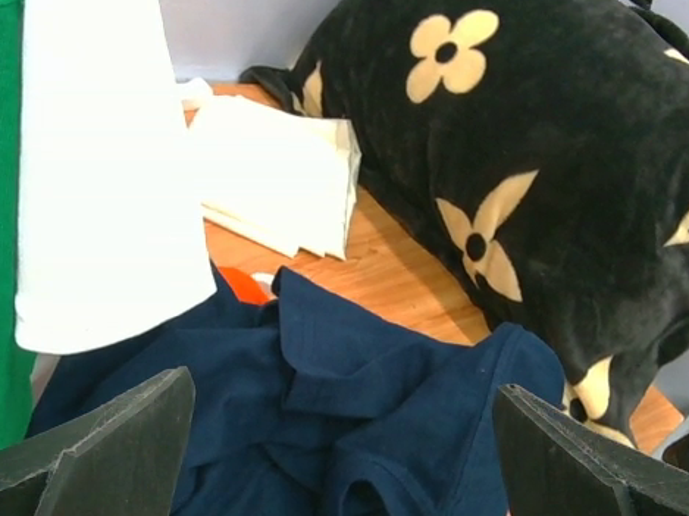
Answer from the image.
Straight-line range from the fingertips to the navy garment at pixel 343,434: 160 millimeters.
